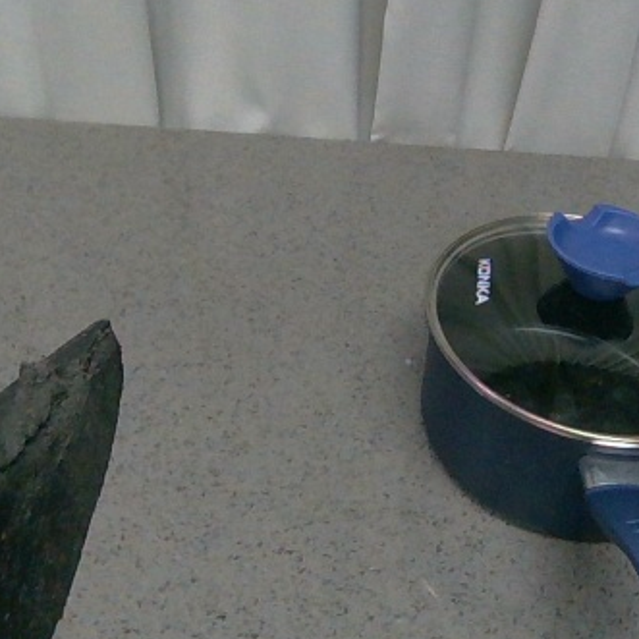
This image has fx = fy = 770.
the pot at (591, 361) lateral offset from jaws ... Right by 101 mm
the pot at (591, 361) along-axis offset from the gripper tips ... 210 mm
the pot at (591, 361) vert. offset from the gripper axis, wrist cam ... Down by 186 mm
